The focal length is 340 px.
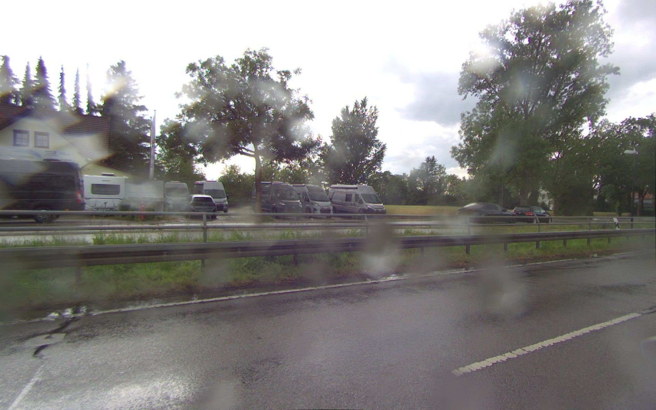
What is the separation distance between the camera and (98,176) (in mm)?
21698

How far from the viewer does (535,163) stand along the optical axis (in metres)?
38.0

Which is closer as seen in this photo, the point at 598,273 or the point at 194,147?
the point at 598,273

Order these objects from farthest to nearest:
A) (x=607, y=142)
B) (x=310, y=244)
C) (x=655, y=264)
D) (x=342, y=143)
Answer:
(x=607, y=142), (x=342, y=143), (x=655, y=264), (x=310, y=244)

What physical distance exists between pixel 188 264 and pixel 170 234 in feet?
8.25

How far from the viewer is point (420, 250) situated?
9592mm

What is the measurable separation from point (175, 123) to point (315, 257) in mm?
14945

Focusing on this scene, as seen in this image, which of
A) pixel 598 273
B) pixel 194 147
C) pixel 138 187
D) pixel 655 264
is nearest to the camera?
pixel 598 273

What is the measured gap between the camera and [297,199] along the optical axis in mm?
23665

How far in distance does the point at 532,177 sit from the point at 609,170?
13660 mm

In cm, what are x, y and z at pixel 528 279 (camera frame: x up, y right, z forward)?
(-148, 418, 712)

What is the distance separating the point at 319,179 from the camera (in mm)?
44363

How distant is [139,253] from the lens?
584 centimetres

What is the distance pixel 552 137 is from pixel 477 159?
41.4 ft

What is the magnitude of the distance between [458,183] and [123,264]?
37181mm

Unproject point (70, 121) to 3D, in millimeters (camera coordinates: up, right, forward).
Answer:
(7043, -22071, 28544)

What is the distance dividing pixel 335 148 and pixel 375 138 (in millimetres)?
4815

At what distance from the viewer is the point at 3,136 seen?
23.8m

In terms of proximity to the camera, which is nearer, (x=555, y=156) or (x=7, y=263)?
(x=7, y=263)

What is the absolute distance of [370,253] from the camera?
32.3 feet

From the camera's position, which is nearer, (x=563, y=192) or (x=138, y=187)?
(x=138, y=187)

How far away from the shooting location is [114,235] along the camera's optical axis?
7876 mm

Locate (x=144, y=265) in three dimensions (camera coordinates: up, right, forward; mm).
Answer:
(-1089, -3663, 6601)
